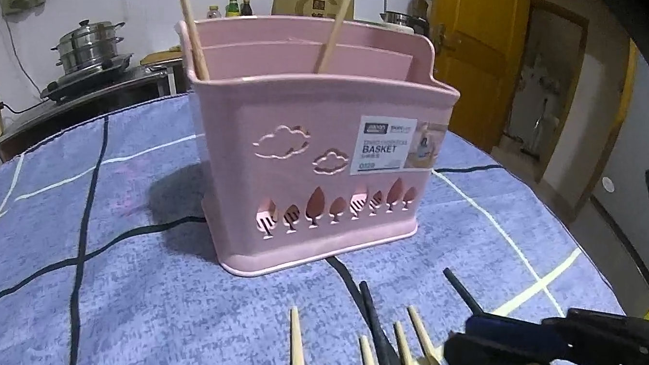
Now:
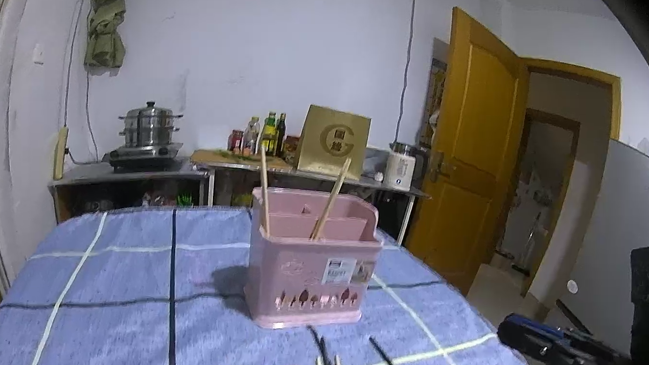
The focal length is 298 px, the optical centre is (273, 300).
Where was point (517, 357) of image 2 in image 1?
[606, 285]
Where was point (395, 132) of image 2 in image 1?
[383, 6]
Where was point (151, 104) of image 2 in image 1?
[84, 22]
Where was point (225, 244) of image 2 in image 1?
[176, 139]
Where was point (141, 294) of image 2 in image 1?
[40, 259]
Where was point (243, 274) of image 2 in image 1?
[198, 175]
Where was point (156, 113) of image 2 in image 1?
[92, 29]
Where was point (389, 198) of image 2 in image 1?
hidden
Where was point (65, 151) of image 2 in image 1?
out of view
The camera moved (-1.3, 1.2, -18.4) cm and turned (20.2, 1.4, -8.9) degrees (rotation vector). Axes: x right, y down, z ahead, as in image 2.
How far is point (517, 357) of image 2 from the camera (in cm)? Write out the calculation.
Match in image 1: (606, 285)
Lens distortion: too large to triangulate
Depth ≈ 35.1 cm
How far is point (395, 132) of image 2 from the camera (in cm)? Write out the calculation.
Match in image 1: (383, 6)
Lens distortion: too large to triangulate
Depth ≈ 155.9 cm
